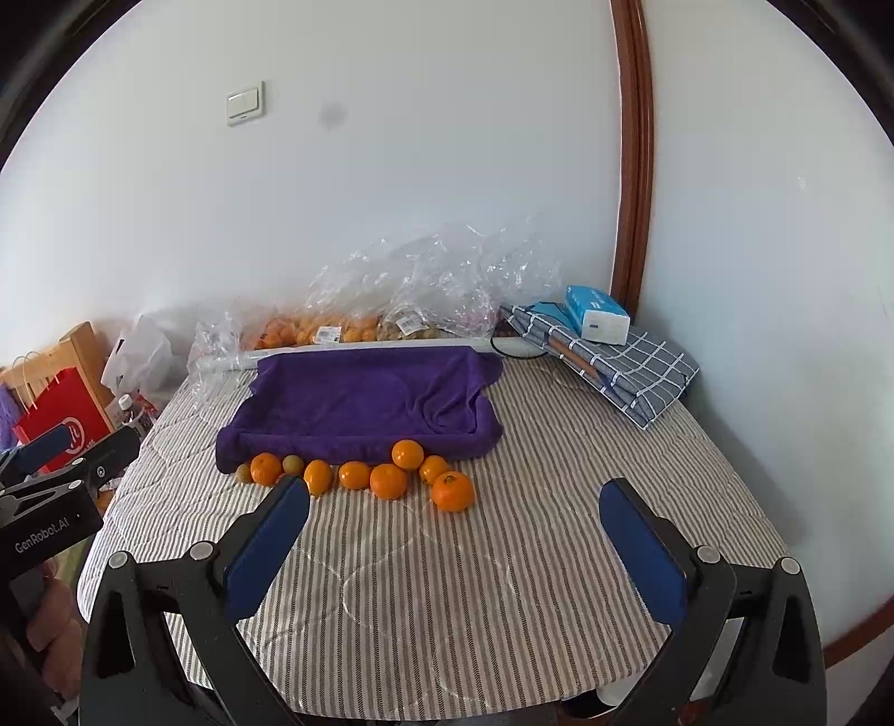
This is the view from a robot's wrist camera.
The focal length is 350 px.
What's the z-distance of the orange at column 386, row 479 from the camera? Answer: Close to 13.5 inches.
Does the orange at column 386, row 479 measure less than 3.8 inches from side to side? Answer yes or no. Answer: yes
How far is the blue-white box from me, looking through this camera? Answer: Approximately 21.2 inches.
